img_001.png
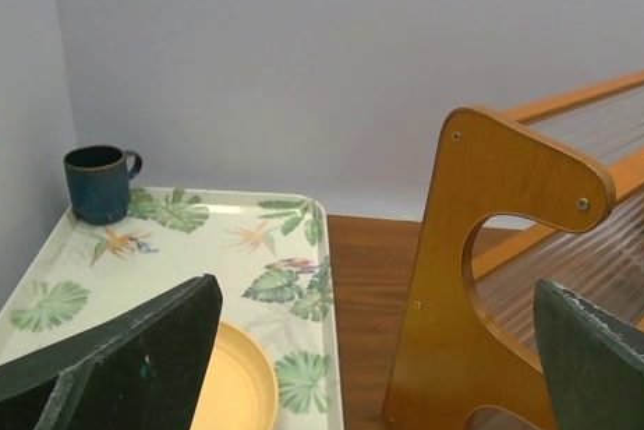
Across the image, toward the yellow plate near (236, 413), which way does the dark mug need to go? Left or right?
Right
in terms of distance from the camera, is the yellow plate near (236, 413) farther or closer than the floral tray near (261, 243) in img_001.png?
Closer
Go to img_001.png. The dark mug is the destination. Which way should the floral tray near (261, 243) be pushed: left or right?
Left
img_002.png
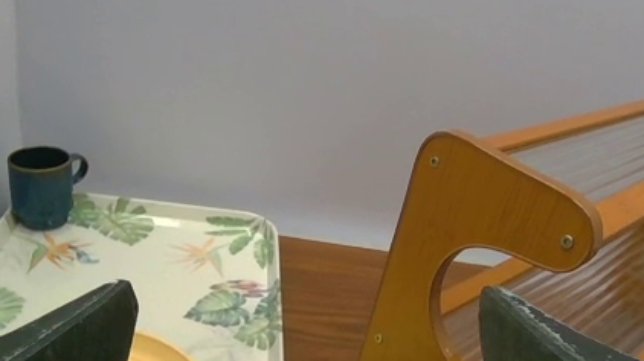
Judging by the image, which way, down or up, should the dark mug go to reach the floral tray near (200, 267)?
Down
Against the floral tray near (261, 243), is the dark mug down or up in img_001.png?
Up
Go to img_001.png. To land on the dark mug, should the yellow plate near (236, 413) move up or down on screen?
Up
